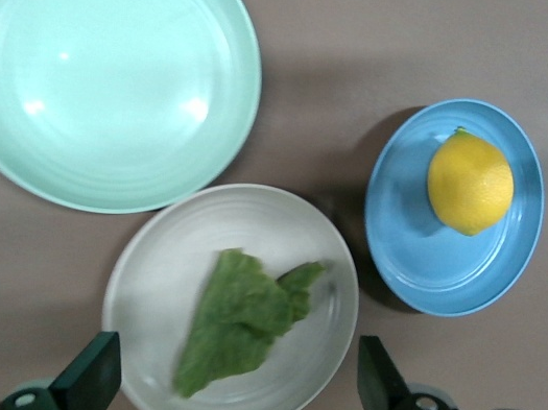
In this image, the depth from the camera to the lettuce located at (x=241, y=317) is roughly twelve inches.
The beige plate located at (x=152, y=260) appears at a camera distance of twelve inches.
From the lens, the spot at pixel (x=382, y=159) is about thirteen inches away.
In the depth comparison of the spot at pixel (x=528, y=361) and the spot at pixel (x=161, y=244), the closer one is the spot at pixel (x=161, y=244).
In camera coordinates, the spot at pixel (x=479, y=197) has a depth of thirteen inches.
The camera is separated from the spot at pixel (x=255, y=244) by thirteen inches.
